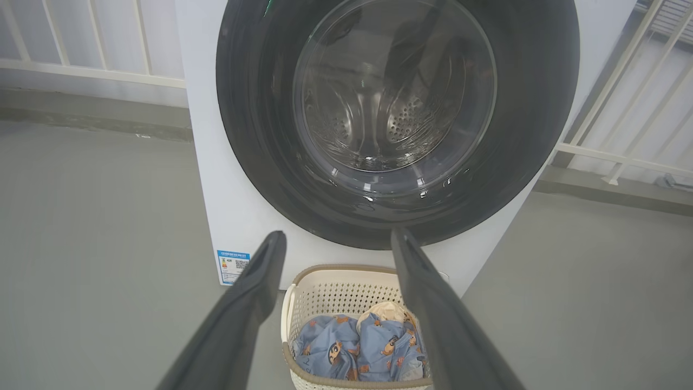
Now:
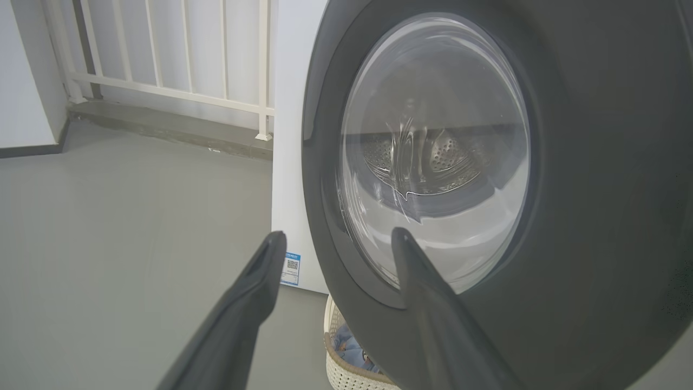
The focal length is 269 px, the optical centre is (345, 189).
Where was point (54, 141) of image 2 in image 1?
out of view
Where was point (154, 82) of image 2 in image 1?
[57, 61]
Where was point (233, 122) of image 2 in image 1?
[163, 101]
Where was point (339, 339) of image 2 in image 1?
[303, 341]
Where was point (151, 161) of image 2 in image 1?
[66, 156]
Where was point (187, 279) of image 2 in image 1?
[117, 295]
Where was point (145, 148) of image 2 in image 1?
[58, 141]
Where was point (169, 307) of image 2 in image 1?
[97, 333]
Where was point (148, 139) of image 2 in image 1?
[61, 130]
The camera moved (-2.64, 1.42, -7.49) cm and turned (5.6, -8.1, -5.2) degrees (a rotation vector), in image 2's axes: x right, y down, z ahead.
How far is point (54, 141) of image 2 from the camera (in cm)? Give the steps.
Same point in image 1: out of view, so can't triangulate
Depth by eye ≈ 109.3 cm
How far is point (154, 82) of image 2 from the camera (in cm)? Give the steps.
Same point in image 1: (57, 61)
Lens distortion: too large to triangulate
Depth by eye ≈ 132.1 cm
